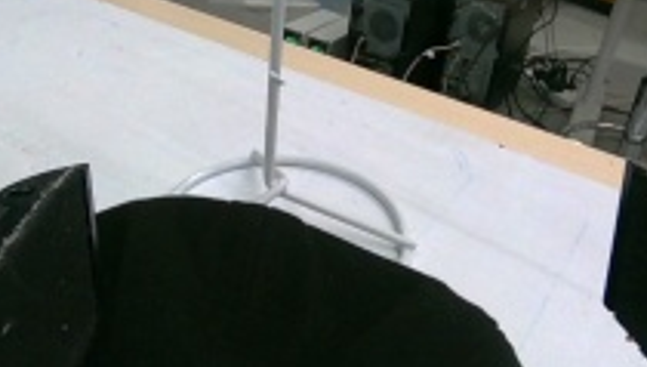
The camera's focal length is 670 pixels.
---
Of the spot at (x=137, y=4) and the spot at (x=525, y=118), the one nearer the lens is the spot at (x=137, y=4).
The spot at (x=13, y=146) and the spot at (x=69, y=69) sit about 11.5cm from each other.
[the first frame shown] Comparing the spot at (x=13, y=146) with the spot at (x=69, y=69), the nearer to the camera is the spot at (x=13, y=146).
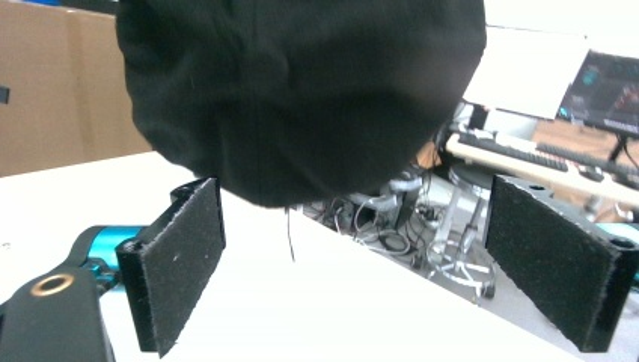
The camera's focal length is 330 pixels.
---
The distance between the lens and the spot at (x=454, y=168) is 140.4cm.
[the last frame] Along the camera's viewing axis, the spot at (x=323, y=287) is 45.8cm out.
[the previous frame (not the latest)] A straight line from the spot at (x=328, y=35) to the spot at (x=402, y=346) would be 182.1cm long.
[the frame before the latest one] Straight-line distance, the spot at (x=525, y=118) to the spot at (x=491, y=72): 18.7cm.
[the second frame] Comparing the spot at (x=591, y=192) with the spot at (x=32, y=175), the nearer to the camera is the spot at (x=32, y=175).
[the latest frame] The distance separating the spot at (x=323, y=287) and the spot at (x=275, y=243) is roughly 12.0cm.
